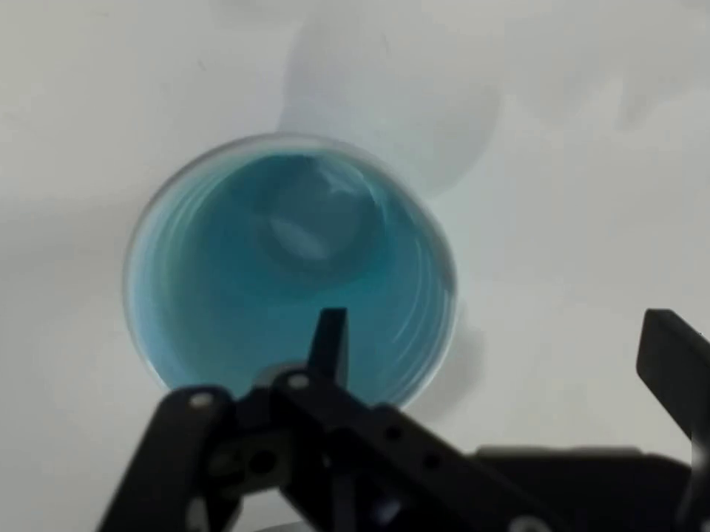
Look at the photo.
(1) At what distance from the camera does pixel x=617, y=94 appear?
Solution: ~26.1 centimeters.
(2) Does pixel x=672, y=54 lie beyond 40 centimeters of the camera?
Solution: No.
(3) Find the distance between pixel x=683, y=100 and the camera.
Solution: ~26.3 centimeters.
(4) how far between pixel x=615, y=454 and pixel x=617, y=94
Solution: ~22.2 centimeters.
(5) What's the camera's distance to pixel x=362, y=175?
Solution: ~25.9 centimeters.
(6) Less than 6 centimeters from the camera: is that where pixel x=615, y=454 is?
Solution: No.
